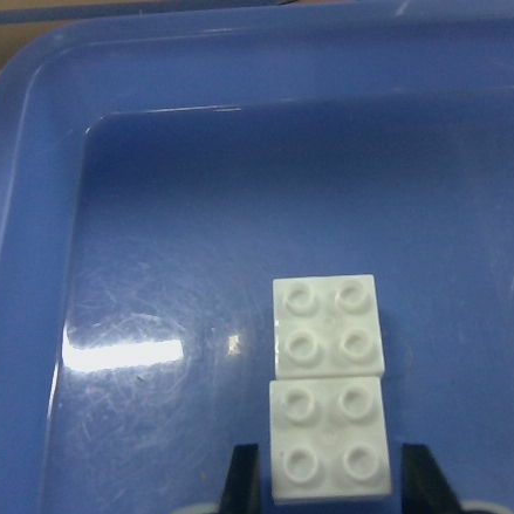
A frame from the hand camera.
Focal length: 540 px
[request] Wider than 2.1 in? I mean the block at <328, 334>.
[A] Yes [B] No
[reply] [B] No
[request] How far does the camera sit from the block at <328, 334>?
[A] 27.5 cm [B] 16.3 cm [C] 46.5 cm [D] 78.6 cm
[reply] [B] 16.3 cm
